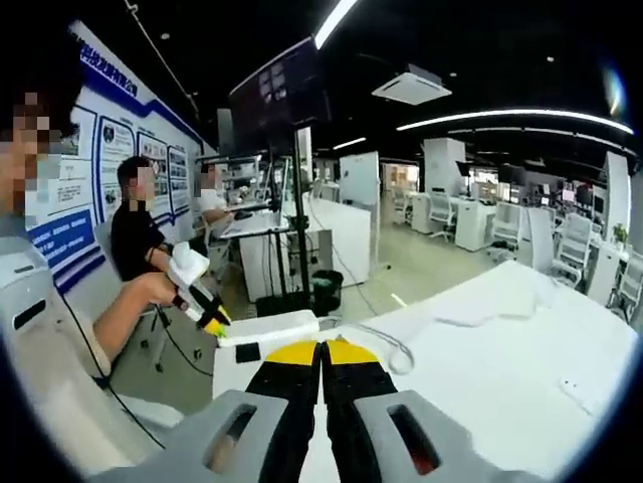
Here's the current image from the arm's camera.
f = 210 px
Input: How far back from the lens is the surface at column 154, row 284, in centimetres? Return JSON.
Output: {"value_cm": 33.7}
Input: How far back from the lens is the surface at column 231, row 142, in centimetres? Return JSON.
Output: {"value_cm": 111.8}
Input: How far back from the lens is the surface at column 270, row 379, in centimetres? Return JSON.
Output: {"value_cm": 6.7}
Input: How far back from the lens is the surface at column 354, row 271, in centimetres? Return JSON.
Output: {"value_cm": 207.1}
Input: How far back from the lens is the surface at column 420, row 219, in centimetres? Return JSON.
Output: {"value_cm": 384.5}
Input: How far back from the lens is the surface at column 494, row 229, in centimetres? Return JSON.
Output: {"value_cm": 248.6}
